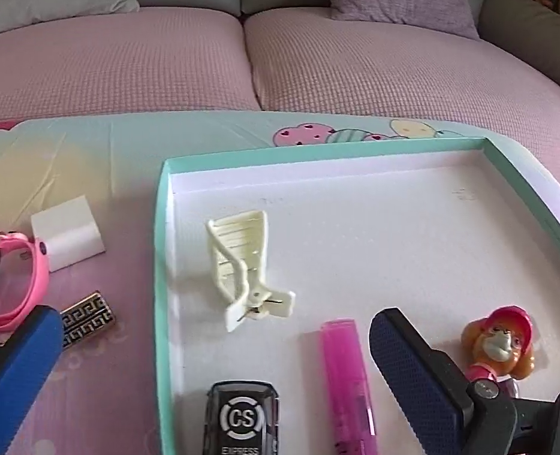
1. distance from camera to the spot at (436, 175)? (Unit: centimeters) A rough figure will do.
~30 cm
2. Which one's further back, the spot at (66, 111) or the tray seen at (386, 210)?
the spot at (66, 111)
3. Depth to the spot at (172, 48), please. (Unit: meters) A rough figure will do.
~0.49 m
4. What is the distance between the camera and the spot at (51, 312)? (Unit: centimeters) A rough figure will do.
~9 cm
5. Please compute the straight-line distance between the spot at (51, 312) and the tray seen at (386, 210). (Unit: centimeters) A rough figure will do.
~23 cm
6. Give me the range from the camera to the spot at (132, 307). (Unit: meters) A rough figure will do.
~0.20 m
